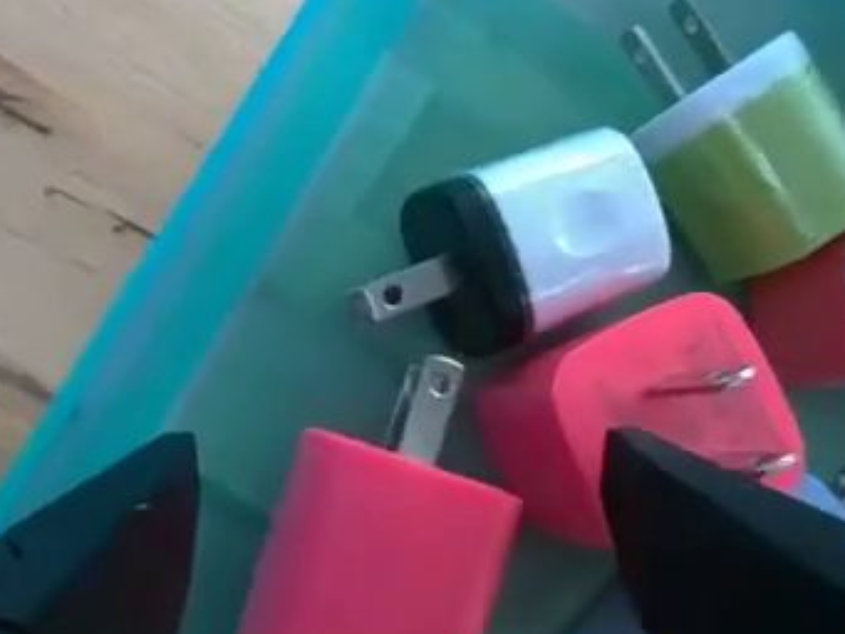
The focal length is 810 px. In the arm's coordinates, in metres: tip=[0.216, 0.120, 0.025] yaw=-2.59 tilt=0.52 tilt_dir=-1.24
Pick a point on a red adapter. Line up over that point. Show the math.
Red adapter: pixel (377, 580)
Going straight down, the gripper lands at: (414, 456)
Error right in the picture ≈ -0.005 m
Error up in the picture ≈ -0.017 m
Picture right, in the arm's axes = (cos(yaw), sin(yaw)) = (cos(-2.59), sin(-2.59)) = (-0.852, -0.524)
Picture up, in the arm's axes = (-sin(yaw), cos(yaw)) = (0.524, -0.852)
Move = error right * picture right + error up * picture up = -0.005 * (-0.852, -0.524) + (-0.017) * (0.524, -0.852) = (-0.005, 0.017) m
New position = tip + move = (0.216, 0.120) + (-0.005, 0.017) = (0.211, 0.137) m
Distance to move = sqrt((-0.005)^2 + 0.017^2) = 0.018 m
Already lined up (within 0.02 m)? 0.018 < 0.02, so yes
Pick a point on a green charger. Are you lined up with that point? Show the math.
Green charger: pixel (774, 182)
Going straight down, the gripper lands at: (414, 456)
Error right in the picture ≈ 0.069 m
Error up in the picture ≈ 0.047 m
Picture right, in the arm's axes = (cos(yaw), sin(yaw)) = (cos(-2.59), sin(-2.59)) = (-0.852, -0.524)
Picture up, in the arm's axes = (-sin(yaw), cos(yaw)) = (0.524, -0.852)
Move = error right * picture right + error up * picture up = 0.069 * (-0.852, -0.524) + 0.047 * (0.524, -0.852) = (-0.034, -0.076) m
New position = tip + move = (0.216, 0.120) + (-0.034, -0.076) = (0.182, 0.044) m
Distance to move = sqrt((-0.034)^2 + (-0.076)^2) = 0.083 m
Lined up (within 0.02 m)? 0.083 >= 0.02, so no
